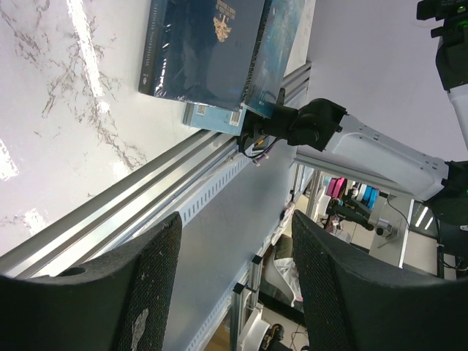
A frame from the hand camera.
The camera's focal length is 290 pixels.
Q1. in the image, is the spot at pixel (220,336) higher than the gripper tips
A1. No.

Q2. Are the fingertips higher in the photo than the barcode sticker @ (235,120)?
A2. No.

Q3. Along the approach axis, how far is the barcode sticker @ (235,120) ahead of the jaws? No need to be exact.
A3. Close to 28 centimetres.

